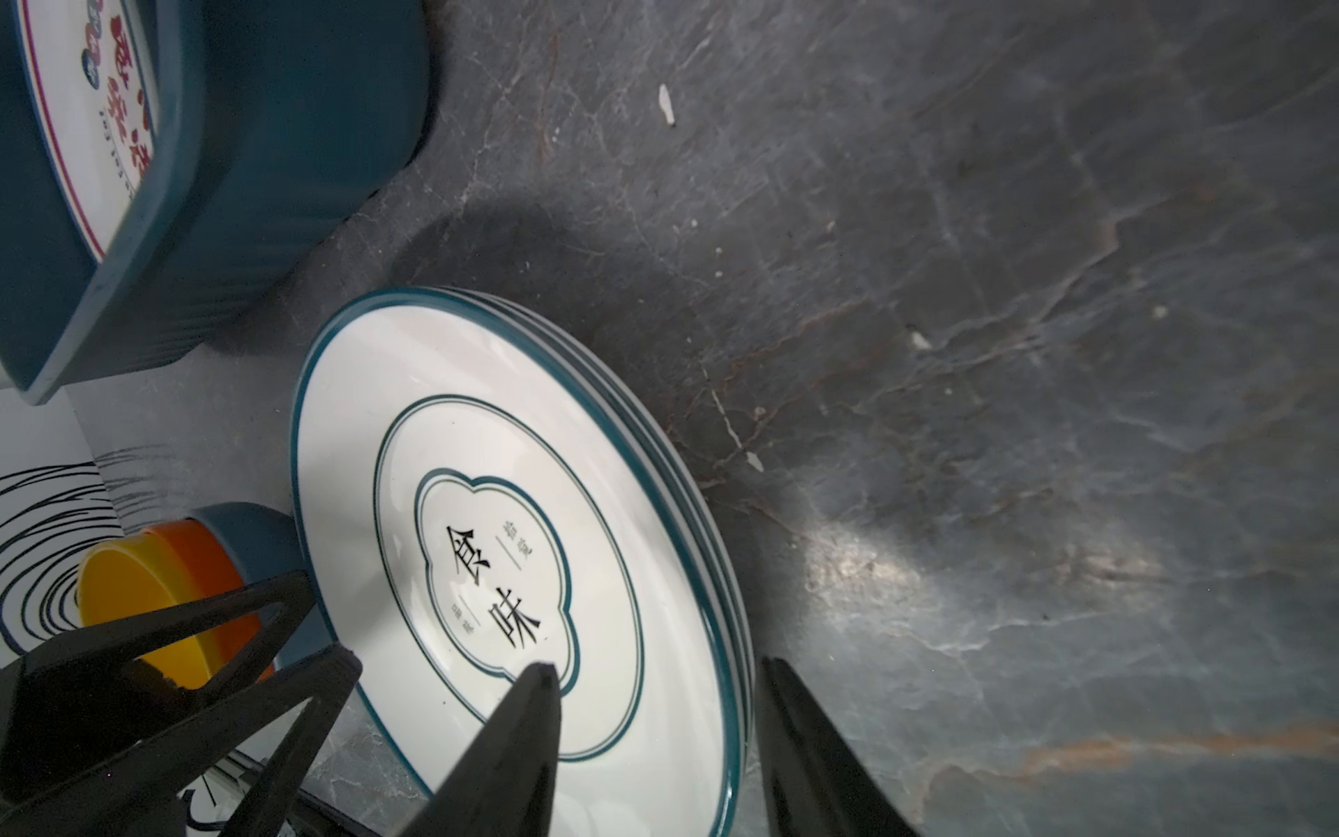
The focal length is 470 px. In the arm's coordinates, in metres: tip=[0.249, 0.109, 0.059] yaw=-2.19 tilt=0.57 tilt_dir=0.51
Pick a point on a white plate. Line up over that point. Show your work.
White plate: at (457, 451)
Where the gripper would land: (686, 632)
Gap right in the image ≈ -0.091 m
Gap up in the image ≈ 0.024 m
Image right, in the arm's axes = (cos(yaw), sin(yaw)) = (cos(-2.19), sin(-2.19)) = (-0.580, -0.814)
Image up, in the arm's axes = (-sin(yaw), cos(yaw)) = (0.814, -0.580)
Move = gap right * image right + gap up * image up = -0.091 * (-0.580, -0.814) + 0.024 * (0.814, -0.580) = (0.072, 0.060) m
New position = tip + move = (0.249, 0.109) + (0.072, 0.060) = (0.321, 0.169) m
Length of the move = sqrt(0.072^2 + 0.060^2) = 0.094 m
Lined up already (within 0.02 m)? 0.094 >= 0.02, so no
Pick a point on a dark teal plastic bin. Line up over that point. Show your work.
Dark teal plastic bin: at (290, 82)
Where the gripper would land: (686, 632)
Gap right in the image ≈ -0.098 m
Gap up in the image ≈ 0.118 m
Image right, in the arm's axes = (cos(yaw), sin(yaw)) = (cos(-2.19), sin(-2.19)) = (-0.580, -0.814)
Image up, in the arm's axes = (-sin(yaw), cos(yaw)) = (0.814, -0.580)
Move = gap right * image right + gap up * image up = -0.098 * (-0.580, -0.814) + 0.118 * (0.814, -0.580) = (0.153, 0.011) m
New position = tip + move = (0.249, 0.109) + (0.153, 0.011) = (0.402, 0.120) m
Length of the move = sqrt(0.153^2 + 0.011^2) = 0.153 m
Lined up already (within 0.02 m)? 0.153 >= 0.02, so no
